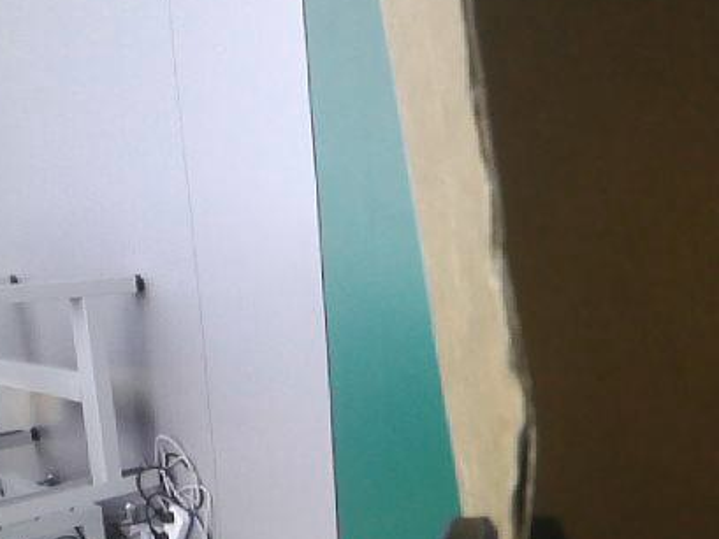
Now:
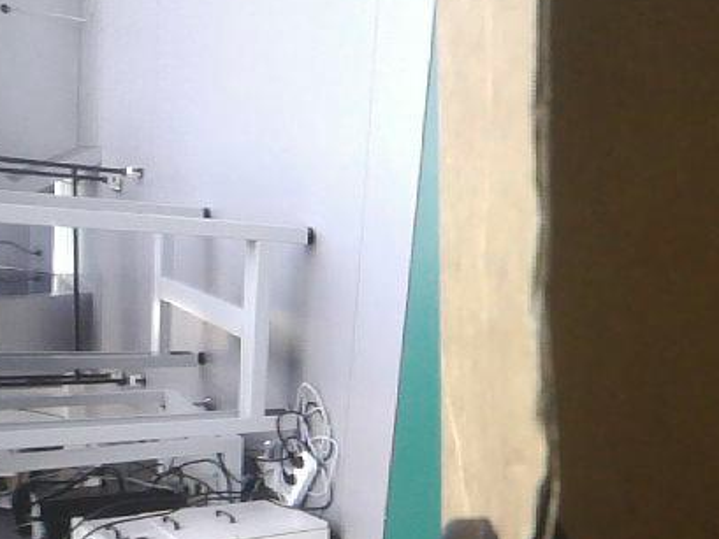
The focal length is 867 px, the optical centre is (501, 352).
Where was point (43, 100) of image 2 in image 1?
out of view
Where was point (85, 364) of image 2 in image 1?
out of view
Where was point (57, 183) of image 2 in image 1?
out of view
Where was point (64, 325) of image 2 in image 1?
out of view
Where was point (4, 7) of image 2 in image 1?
out of view
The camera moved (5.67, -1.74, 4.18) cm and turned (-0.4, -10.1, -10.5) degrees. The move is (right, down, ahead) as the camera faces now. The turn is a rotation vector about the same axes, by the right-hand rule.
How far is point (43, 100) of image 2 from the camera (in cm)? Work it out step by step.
Match in image 1: out of view, so can't triangulate
Estimated depth ~ 542.0 cm
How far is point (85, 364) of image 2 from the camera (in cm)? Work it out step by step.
Match in image 1: out of view, so can't triangulate
Estimated depth ~ 481.8 cm
